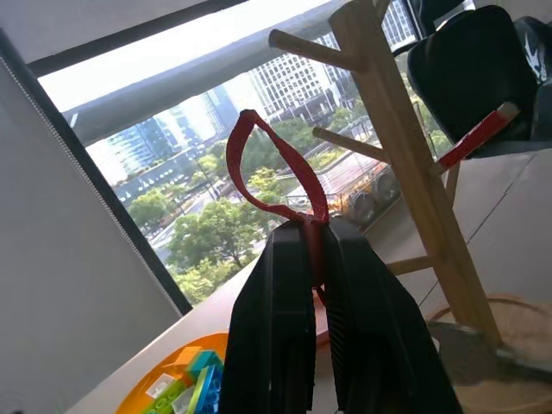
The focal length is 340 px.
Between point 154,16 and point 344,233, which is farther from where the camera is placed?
point 154,16

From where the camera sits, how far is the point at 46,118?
81.3 cm

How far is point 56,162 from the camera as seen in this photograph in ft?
2.62

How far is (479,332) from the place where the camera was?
0.887ft

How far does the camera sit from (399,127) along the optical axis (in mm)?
207

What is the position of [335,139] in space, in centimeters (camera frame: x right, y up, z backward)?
(4.5, 5.0, -24.9)

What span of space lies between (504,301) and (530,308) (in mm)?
21

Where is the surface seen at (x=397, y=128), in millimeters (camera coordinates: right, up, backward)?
(75, 49, -209)

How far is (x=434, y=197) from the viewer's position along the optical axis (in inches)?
8.80

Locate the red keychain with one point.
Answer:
[259, 163]

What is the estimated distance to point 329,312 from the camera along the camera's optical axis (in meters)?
0.08

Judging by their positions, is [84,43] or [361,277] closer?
[361,277]

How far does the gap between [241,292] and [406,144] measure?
0.17 metres

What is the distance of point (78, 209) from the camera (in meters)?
0.81

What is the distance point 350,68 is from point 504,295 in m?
0.25

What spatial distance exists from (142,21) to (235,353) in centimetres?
109.9

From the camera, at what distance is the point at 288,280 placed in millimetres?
70

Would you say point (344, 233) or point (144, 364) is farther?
point (144, 364)
